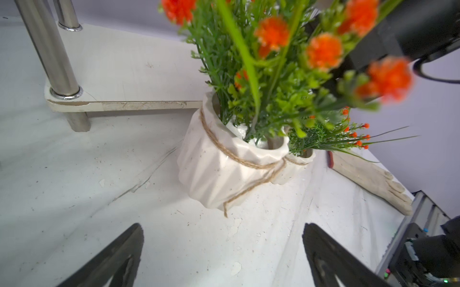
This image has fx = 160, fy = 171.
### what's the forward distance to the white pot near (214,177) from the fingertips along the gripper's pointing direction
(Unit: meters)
The along-axis distance from the fingertips to the white pot near (214,177) works out to 0.047 meters.

